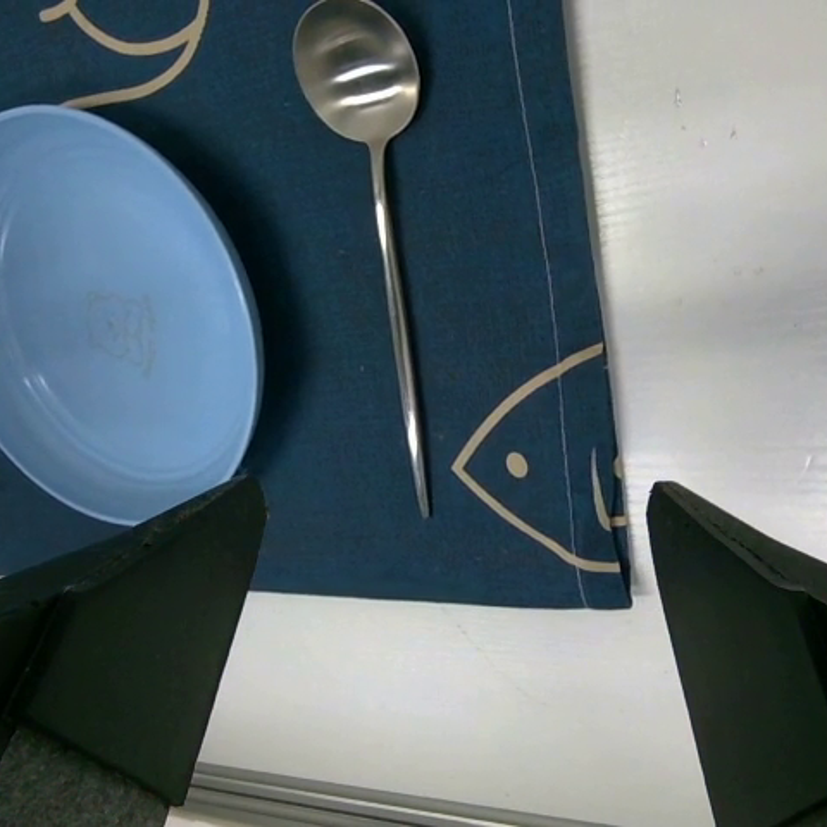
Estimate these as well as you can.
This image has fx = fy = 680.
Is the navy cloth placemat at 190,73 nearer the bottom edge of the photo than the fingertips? No
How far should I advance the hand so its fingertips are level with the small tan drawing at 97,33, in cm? ~23.3 cm
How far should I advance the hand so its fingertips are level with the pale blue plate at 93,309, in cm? ~17.6 cm
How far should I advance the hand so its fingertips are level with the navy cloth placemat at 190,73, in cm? ~21.1 cm
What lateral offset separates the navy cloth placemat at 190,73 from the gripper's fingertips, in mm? Left by 119 mm
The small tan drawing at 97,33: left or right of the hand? Left
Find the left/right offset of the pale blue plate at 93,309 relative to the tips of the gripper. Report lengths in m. Left by 0.191 m
